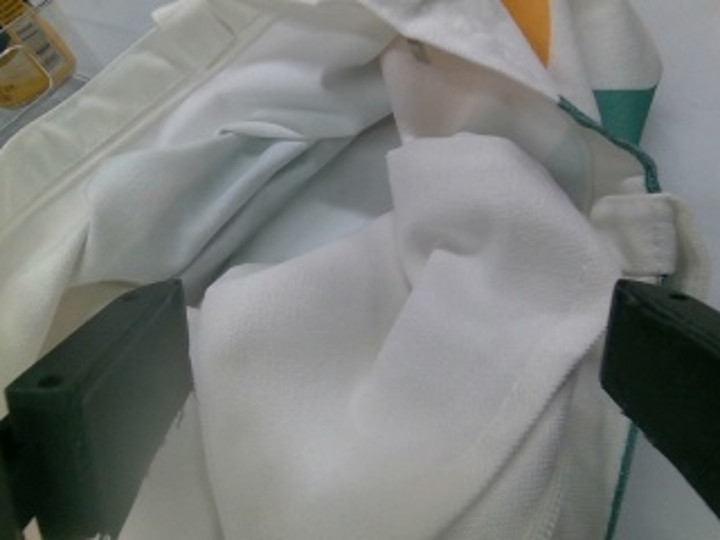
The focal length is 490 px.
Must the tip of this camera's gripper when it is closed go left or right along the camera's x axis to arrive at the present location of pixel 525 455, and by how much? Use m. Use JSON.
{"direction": "right", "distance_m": 0.029}

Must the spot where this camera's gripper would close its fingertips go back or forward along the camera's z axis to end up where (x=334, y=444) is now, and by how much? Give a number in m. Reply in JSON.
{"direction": "forward", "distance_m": 0.020}

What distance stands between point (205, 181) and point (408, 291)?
9.9 centimetres

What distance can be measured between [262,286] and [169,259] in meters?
0.06

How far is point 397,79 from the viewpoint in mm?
200

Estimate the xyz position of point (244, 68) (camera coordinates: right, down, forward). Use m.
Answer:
(-0.054, -0.094, 0.226)

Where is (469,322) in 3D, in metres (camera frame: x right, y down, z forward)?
(0.031, 0.015, 0.140)

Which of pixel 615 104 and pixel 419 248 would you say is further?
pixel 615 104

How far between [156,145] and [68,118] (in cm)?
4.0

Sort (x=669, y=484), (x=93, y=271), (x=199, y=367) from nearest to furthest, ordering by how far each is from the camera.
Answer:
(x=199, y=367), (x=669, y=484), (x=93, y=271)

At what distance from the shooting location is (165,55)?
0.23 m

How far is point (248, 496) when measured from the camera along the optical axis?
11.4cm

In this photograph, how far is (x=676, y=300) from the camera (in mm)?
83

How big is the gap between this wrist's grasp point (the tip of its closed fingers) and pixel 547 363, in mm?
43

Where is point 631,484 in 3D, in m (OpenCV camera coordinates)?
(0.085, 0.068, 0.154)

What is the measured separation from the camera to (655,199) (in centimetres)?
14.2

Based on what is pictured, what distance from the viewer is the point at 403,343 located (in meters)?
0.15

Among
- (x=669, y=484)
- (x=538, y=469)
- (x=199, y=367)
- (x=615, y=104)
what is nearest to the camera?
(x=538, y=469)

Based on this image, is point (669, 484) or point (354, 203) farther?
point (354, 203)

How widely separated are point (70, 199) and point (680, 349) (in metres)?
0.24

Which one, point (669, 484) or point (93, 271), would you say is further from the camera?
point (93, 271)

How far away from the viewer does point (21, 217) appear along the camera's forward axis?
207 mm

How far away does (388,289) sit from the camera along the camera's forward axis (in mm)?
169

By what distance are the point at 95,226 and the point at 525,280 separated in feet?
0.48

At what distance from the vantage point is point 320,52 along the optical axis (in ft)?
0.69

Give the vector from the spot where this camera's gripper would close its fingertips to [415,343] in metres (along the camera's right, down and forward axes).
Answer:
(0.009, 0.015, 0.033)

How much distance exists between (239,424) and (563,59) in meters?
0.17
